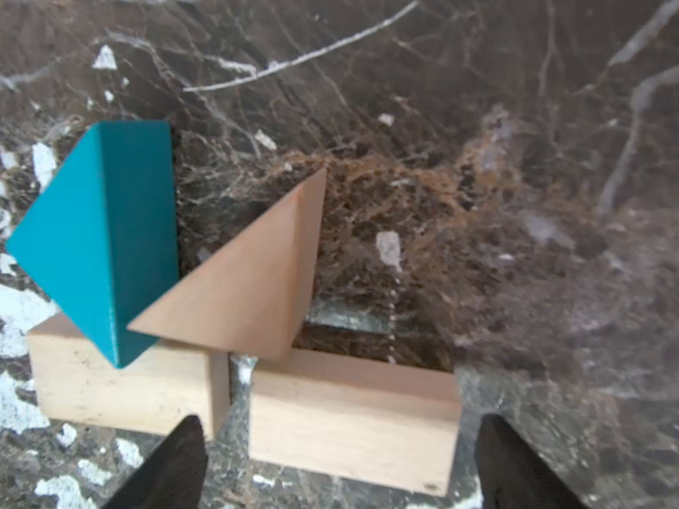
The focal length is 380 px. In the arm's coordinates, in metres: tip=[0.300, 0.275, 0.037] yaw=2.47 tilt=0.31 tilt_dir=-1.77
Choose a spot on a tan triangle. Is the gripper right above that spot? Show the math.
Tan triangle: at (245, 280)
Where the gripper would land: (346, 415)
Gap right in the picture ≈ -0.023 m
Gap up in the picture ≈ 0.038 m
Picture right, in the arm's axes = (cos(yaw), sin(yaw)) = (cos(2.47), sin(2.47)) = (-0.783, 0.622)
Picture up, in the arm's axes = (-sin(yaw), cos(yaw)) = (-0.622, -0.783)
Move = gap right * picture right + gap up * picture up = -0.023 * (-0.783, 0.622) + 0.038 * (-0.622, -0.783) = (-0.006, -0.044) m
New position = tip + move = (0.300, 0.275) + (-0.006, -0.044) = (0.294, 0.231) m
Distance to move = sqrt((-0.006)^2 + (-0.044)^2) = 0.044 m
Lined up (within 0.02 m)? 0.044 >= 0.02, so no
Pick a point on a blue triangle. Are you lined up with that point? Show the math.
Blue triangle: at (105, 232)
Where the gripper would land: (346, 415)
Gap right in the picture ≈ -0.057 m
Gap up in the picture ≈ 0.048 m
Picture right, in the arm's axes = (cos(yaw), sin(yaw)) = (cos(2.47), sin(2.47)) = (-0.783, 0.622)
Picture up, in the arm's axes = (-sin(yaw), cos(yaw)) = (-0.622, -0.783)
Move = gap right * picture right + gap up * picture up = -0.057 * (-0.783, 0.622) + 0.048 * (-0.622, -0.783) = (0.015, -0.073) m
New position = tip + move = (0.300, 0.275) + (0.015, -0.073) = (0.315, 0.202) m
Distance to move = sqrt(0.015^2 + (-0.073)^2) = 0.075 m
Lined up (within 0.02 m)? 0.075 >= 0.02, so no
